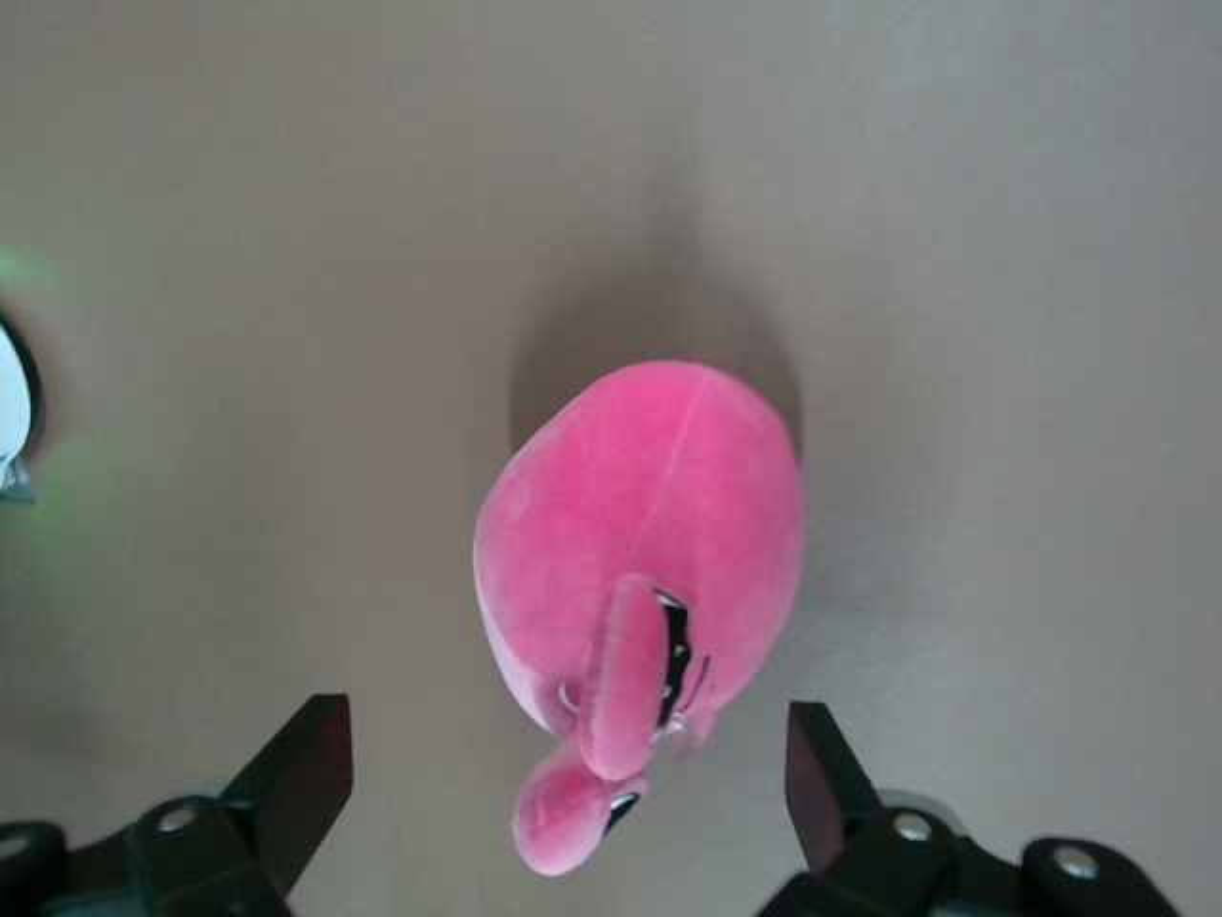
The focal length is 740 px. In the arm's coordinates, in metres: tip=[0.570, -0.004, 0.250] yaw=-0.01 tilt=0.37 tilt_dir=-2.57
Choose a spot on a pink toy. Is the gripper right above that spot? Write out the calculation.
Pink toy: pixel (638, 533)
Spot straight below the gripper: (657, 598)
Gap right in the picture ~ -0.016 m
Gap up in the picture ~ 0.006 m
Picture right, in the arm's axes = (cos(yaw), sin(yaw)) = (cos(-0.01), sin(-0.01)) = (1.000, -0.010)
Picture up, in the arm's axes = (-sin(yaw), cos(yaw)) = (0.010, 1.000)
Move = gap right * picture right + gap up * picture up = -0.016 * (1.000, -0.010) + 0.006 * (0.010, 1.000) = (-0.016, 0.006) m
New position = tip + move = (0.570, -0.004) + (-0.016, 0.006) = (0.554, 0.002) m
Distance to move = sqrt((-0.016)**2 + 0.006**2) = 0.017 m
Lined up (within 0.02 m)? 0.017 < 0.02, so yes
